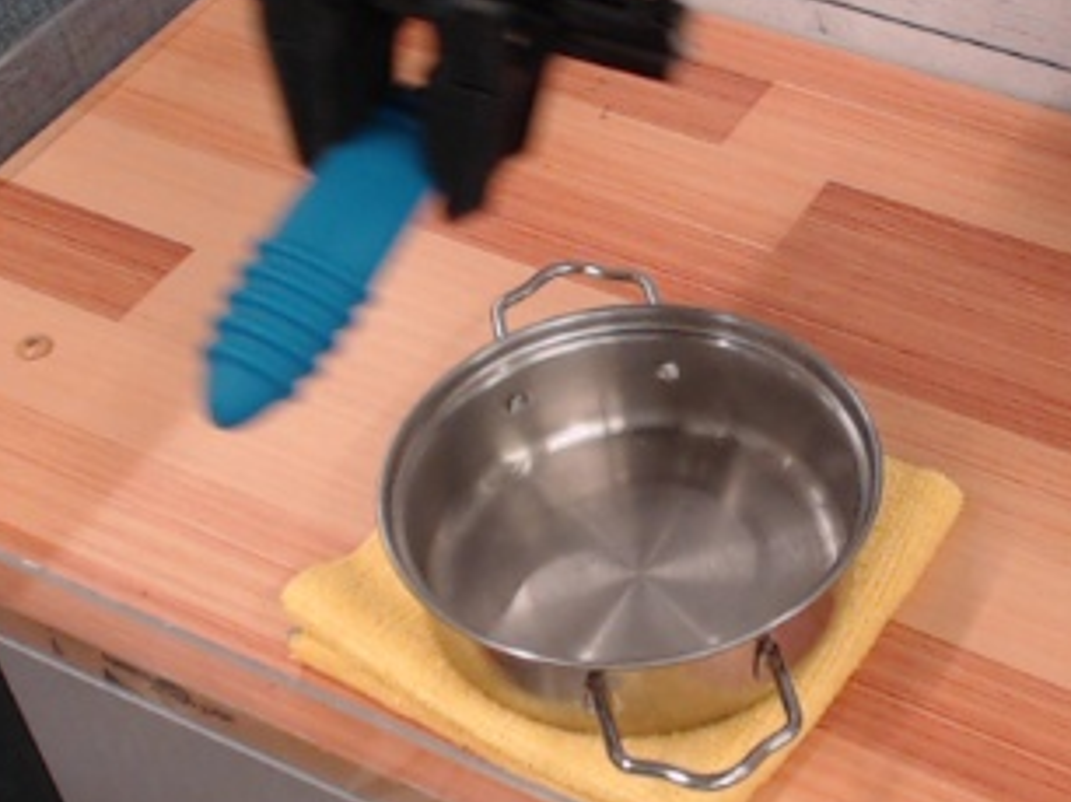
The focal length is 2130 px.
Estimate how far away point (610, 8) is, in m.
0.369
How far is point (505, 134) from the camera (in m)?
0.380
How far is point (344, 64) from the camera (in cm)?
38.7
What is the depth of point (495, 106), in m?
0.374
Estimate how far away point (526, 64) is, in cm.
37.3
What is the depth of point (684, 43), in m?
0.374
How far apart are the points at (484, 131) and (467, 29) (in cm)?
2.1
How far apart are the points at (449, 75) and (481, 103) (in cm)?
0.7
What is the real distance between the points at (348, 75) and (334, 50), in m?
0.010
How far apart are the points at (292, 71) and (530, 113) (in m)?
0.046
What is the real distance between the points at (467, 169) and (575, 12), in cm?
3.8
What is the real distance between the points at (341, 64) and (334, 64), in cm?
0.3
